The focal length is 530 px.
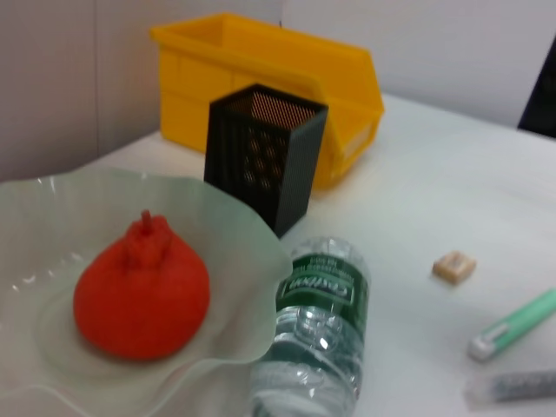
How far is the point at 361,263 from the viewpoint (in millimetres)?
353

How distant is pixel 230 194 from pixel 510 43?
547mm

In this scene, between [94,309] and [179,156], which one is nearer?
[94,309]

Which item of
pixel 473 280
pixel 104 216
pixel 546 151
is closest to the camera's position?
pixel 104 216

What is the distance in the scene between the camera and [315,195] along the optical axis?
524 millimetres

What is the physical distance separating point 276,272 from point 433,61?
0.59 meters

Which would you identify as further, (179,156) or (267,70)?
(179,156)

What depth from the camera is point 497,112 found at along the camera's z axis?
811 millimetres

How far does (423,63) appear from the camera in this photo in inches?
31.97

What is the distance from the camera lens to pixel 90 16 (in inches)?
19.79

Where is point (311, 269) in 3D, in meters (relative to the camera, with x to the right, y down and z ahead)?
(0.024, 0.037, 0.327)

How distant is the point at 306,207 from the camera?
0.48 m

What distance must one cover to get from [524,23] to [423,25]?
5.33 inches

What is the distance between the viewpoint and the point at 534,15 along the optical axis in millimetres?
734

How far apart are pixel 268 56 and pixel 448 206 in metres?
0.26

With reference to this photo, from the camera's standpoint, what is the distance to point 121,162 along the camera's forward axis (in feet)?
1.73

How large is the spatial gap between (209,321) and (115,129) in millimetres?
321

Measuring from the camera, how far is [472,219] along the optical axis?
0.53 m

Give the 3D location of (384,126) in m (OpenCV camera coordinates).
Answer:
(0.151, -0.113, 0.714)

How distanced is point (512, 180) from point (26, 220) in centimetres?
51.6

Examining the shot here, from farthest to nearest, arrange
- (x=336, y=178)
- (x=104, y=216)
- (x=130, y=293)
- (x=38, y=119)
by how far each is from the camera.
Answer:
(x=336, y=178) → (x=38, y=119) → (x=104, y=216) → (x=130, y=293)

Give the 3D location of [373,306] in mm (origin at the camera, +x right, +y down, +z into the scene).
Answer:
(75, 71, 394)

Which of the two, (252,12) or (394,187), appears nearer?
(394,187)
